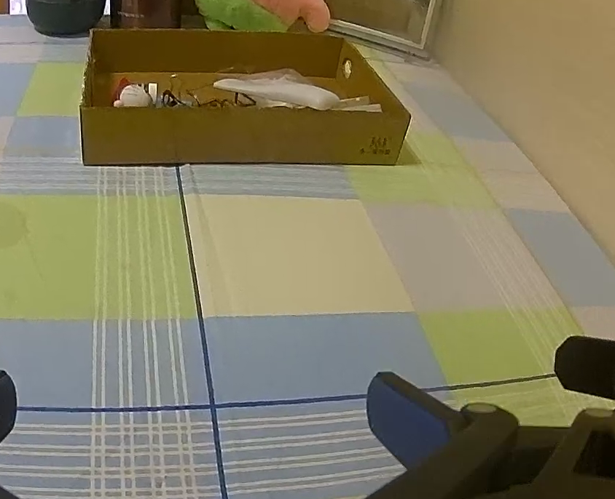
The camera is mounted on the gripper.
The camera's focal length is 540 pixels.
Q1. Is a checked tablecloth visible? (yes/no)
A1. Yes

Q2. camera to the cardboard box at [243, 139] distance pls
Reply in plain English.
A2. Along the camera's viewing axis, the cardboard box at [243, 139] is 518 mm out.

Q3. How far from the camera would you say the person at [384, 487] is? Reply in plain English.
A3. The camera can't see the person from here.

